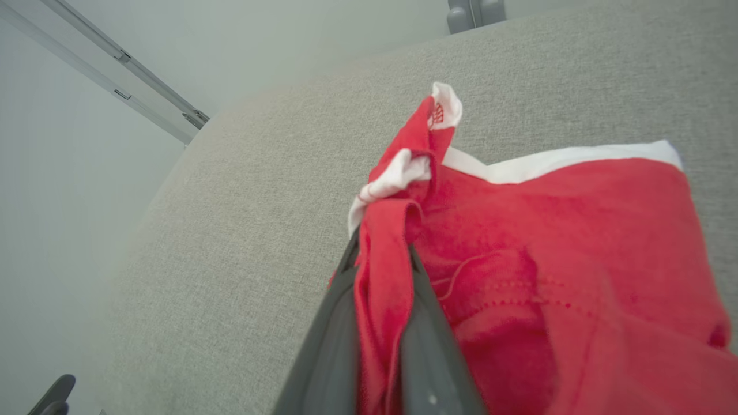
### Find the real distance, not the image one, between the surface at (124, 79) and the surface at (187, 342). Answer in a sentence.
The distance from the surface at (124, 79) to the surface at (187, 342) is 100.8 centimeters.

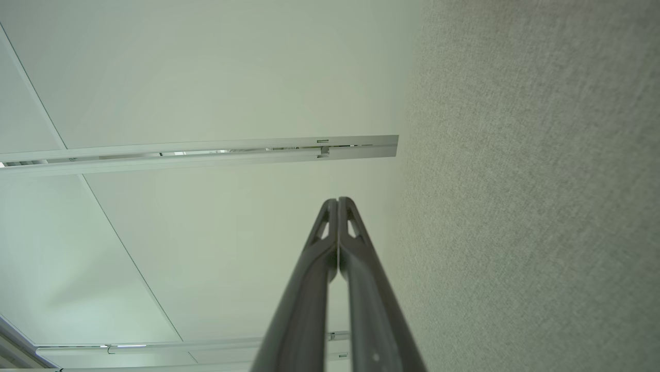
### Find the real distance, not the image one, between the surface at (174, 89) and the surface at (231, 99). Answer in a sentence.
The distance from the surface at (174, 89) to the surface at (231, 99) is 15.3 centimeters.

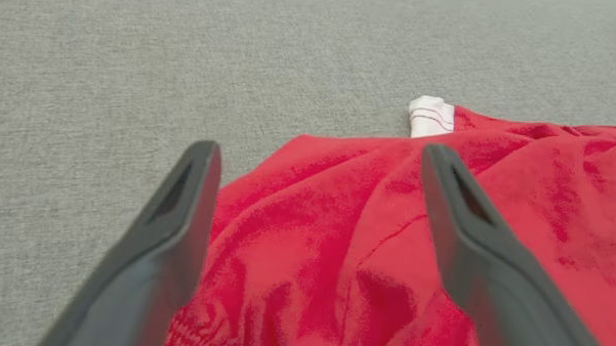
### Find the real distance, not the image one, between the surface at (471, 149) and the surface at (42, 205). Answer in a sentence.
The distance from the surface at (471, 149) to the surface at (42, 205) is 17.4 centimeters.

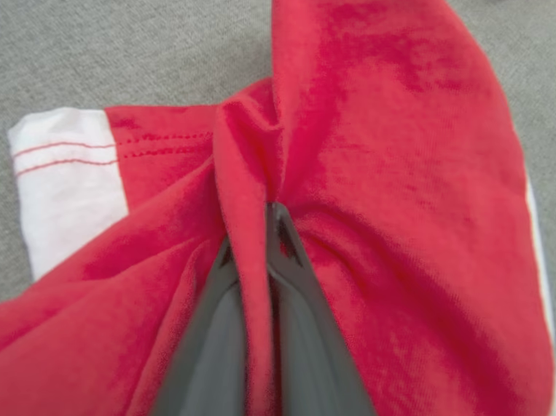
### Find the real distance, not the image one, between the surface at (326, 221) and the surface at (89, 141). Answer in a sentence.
The distance from the surface at (326, 221) to the surface at (89, 141) is 7.5 centimeters.

